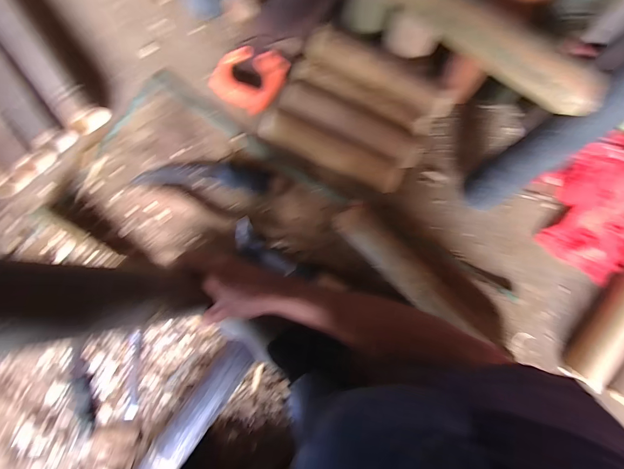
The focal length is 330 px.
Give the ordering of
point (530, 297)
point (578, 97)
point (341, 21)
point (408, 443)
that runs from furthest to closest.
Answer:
1. point (530, 297)
2. point (341, 21)
3. point (578, 97)
4. point (408, 443)

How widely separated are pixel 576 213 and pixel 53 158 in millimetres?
987

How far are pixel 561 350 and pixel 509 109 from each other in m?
0.470

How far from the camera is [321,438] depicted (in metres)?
0.191

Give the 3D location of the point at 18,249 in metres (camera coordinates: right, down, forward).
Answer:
(-0.550, 0.029, 0.623)

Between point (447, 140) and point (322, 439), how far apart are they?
61.4 cm

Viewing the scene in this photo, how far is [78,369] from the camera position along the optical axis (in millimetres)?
603

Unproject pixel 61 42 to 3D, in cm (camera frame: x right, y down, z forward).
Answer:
(-48.3, -37.0, 64.2)

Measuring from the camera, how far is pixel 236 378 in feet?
1.865

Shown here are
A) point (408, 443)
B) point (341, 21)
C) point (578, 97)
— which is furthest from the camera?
point (341, 21)

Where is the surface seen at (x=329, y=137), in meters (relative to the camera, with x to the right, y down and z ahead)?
(0.033, -0.184, 0.634)

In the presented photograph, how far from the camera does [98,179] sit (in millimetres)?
650

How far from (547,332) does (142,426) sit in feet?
2.515

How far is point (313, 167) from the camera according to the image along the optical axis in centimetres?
64.5

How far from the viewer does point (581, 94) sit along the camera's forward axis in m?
0.409

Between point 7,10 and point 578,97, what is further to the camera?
point 7,10

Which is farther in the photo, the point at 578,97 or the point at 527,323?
the point at 527,323

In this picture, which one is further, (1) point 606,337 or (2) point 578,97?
(1) point 606,337

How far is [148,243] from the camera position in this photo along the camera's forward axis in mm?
635

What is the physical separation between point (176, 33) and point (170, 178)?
293 millimetres

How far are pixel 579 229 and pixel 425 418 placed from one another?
0.610m

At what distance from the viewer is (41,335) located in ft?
0.793

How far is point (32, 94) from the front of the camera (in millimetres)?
612
